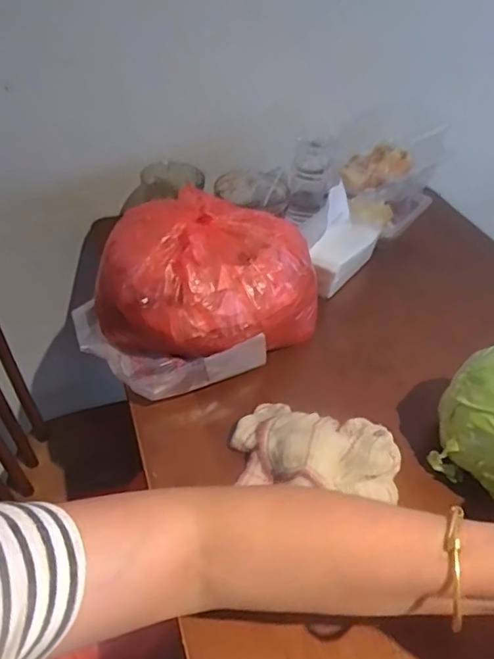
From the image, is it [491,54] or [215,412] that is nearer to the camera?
[215,412]

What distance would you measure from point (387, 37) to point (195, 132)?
0.255m

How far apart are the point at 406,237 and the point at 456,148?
0.234 meters

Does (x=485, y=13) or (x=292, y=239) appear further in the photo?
(x=485, y=13)

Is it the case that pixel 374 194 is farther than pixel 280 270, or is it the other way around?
pixel 374 194

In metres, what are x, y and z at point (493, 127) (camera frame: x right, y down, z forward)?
(0.413, -0.338, 0.874)

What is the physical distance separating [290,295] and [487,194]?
660 mm

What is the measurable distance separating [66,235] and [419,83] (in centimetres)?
57.1

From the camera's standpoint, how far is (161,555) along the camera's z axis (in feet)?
0.945

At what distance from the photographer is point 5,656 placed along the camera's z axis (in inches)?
8.80

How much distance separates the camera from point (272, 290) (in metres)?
0.511

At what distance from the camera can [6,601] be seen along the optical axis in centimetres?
22.2

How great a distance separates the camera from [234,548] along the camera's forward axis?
0.298m

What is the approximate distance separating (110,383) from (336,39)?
2.312 ft

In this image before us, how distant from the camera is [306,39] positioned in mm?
532

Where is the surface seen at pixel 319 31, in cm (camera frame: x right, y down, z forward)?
(7.4, -30.3, 53.0)

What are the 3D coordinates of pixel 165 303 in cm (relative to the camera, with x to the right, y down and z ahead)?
(-7.9, -2.5, 50.2)

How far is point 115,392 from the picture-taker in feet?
3.311

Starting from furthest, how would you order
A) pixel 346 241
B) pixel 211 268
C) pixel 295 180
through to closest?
pixel 295 180
pixel 346 241
pixel 211 268

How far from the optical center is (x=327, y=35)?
54.8 centimetres

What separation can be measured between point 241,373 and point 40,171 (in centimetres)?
38.6

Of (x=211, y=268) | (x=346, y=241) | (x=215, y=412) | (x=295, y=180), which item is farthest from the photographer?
(x=295, y=180)

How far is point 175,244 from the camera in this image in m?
0.509
